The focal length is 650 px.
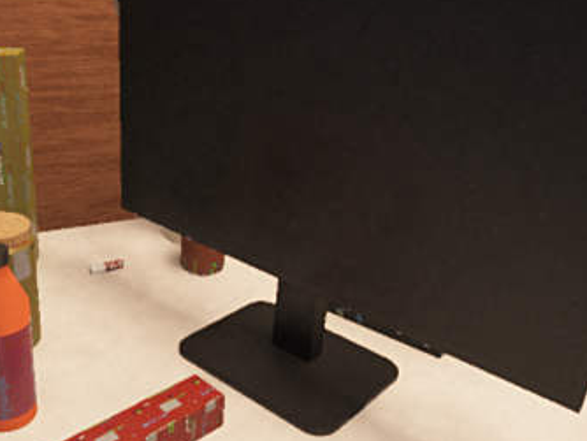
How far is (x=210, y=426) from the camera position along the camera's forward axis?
0.637 meters

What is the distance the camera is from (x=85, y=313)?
0.817 metres

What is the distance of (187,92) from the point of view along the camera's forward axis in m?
0.746

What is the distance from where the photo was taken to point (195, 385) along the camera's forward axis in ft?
2.122

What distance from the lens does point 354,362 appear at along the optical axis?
2.512 ft

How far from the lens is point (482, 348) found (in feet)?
1.988

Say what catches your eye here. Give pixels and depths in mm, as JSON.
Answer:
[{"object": "monitor", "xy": [408, 132], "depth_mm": 593}, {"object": "bottle", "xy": [0, 343], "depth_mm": 568}]

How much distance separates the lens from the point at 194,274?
93.9cm
